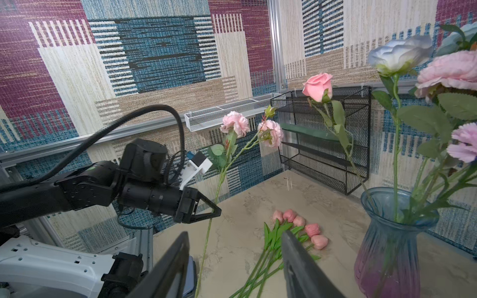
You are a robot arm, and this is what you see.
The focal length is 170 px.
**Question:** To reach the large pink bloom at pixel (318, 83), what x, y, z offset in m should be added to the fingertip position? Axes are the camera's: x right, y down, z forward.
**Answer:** (0.171, -0.174, 0.250)

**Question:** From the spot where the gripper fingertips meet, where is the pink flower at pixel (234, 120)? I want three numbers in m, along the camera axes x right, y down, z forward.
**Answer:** (-0.004, -0.112, 0.314)

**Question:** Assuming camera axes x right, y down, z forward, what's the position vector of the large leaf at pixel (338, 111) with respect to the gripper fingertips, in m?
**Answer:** (0.208, -0.120, 0.245)

